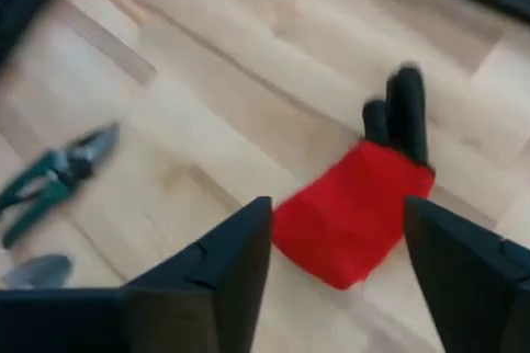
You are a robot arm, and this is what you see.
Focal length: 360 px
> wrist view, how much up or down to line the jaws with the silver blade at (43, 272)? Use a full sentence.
According to the wrist camera, the silver blade at (43, 272) sits relative to the claw's center line at 16.5 cm down.
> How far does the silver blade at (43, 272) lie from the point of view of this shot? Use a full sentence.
The distance from the camera to the silver blade at (43, 272) is 33.2 cm.
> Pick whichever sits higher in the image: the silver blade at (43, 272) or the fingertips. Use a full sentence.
In the image, the fingertips appear higher than the silver blade at (43, 272).
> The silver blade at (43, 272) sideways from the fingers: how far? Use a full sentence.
Compared with the fingertips, the silver blade at (43, 272) sits off to the side by 26.3 cm to the left.
